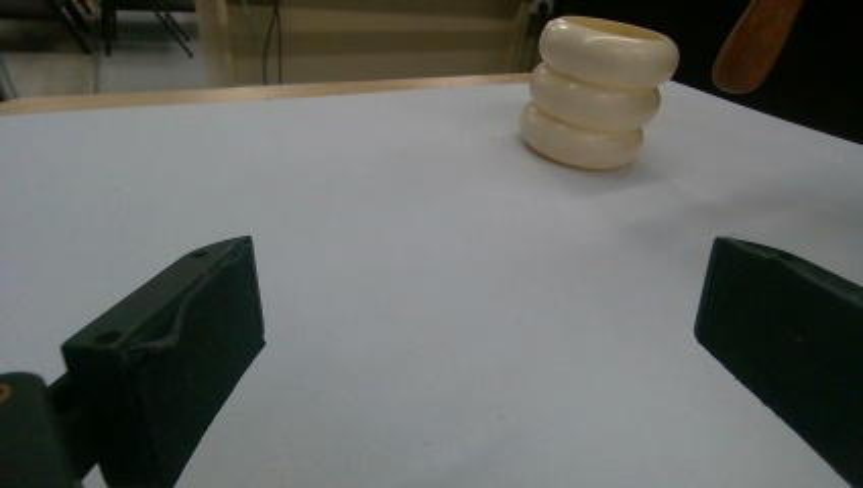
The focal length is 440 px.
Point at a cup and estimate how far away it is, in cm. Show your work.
Pixel: (599, 92)
Opposite edges: (530, 76), (656, 110)
Span in pixels = sqrt((656 - 530)^2 + (110 - 76)^2) = 131 px
Real span ≈ 10.0 cm
Distance = focal length * real span / span in pixels = 440 * 10.0 / 131 = 33.6 cm
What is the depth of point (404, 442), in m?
0.15
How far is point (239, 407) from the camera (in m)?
0.16
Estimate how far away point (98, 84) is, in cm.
221.8
